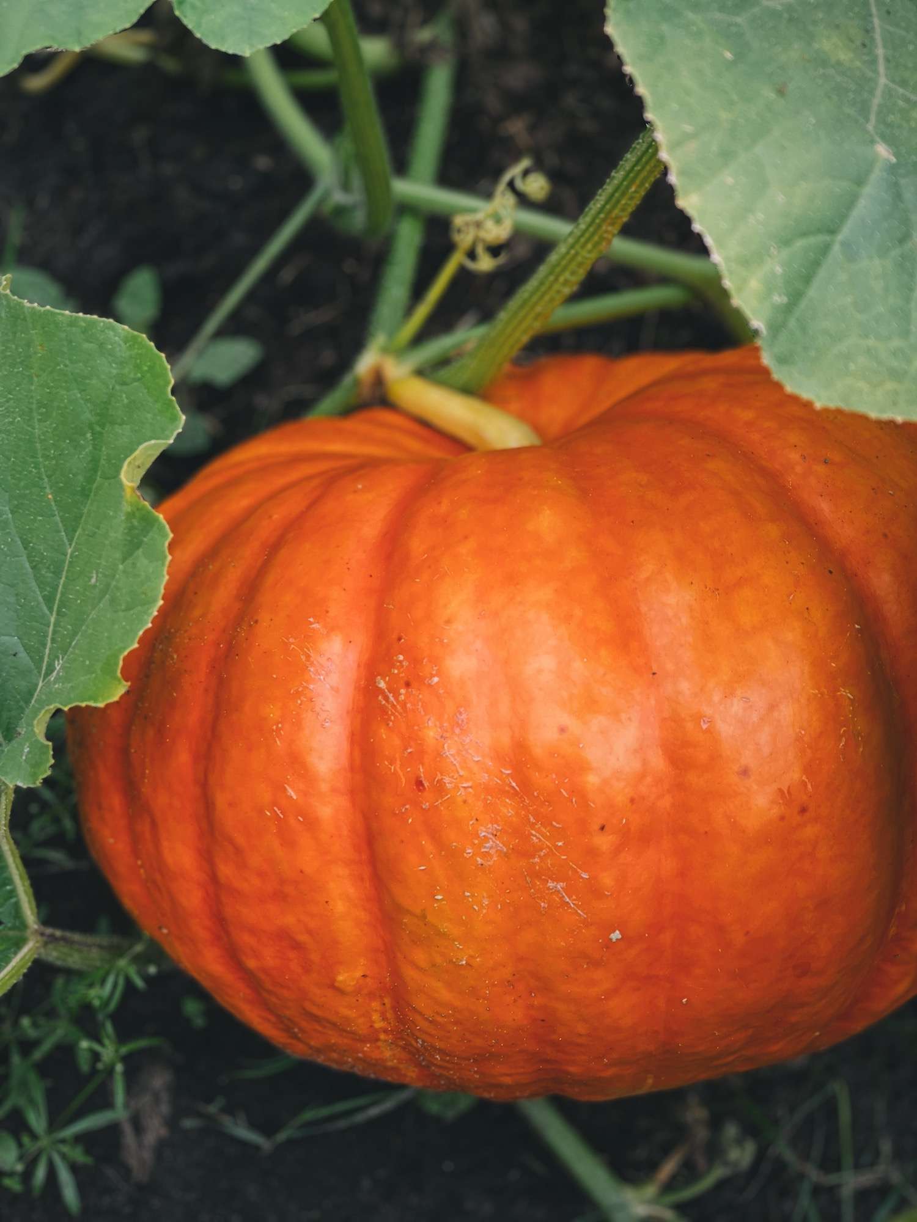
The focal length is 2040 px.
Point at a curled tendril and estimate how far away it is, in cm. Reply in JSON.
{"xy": [496, 217], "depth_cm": 77.5}
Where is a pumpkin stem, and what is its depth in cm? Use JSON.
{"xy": [447, 407], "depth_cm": 73.0}
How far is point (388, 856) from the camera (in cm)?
62.6
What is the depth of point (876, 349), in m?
0.576
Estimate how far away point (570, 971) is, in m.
0.627
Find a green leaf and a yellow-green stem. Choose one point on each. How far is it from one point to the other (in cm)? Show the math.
Green leaf: at (225, 360), depth ≈ 89.9 cm
Yellow-green stem: at (560, 270), depth ≈ 68.3 cm
Offset across the image ≈ 13.7 cm
Depth offset = 89.9 - 68.3 = 21.6 cm
Distance = √(offset across the image² + depth offset²) = √(13.7² + 21.6²) = 25.6 cm
